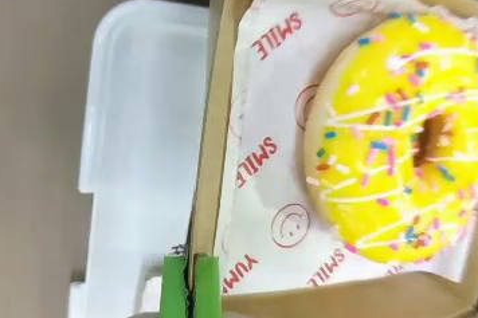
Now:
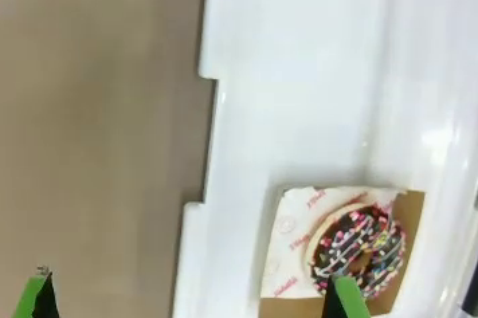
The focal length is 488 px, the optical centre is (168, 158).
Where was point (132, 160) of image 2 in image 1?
[31, 245]
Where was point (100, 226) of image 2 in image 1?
[8, 291]
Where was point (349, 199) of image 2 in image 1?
hidden
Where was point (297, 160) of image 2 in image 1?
[164, 250]
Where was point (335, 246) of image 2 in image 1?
out of view
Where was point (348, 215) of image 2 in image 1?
hidden
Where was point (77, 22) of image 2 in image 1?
out of view
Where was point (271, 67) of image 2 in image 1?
[140, 180]
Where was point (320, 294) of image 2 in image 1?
out of view
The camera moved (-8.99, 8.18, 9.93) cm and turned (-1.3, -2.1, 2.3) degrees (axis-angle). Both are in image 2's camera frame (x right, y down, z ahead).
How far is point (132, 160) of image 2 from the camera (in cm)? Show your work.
Match in image 1: (31, 245)
Lens distortion: too large to triangulate
Depth by eye ~ 38.5 cm
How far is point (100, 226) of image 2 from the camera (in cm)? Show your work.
Match in image 1: (8, 291)
Lens distortion: too large to triangulate
Depth by eye ~ 39.8 cm
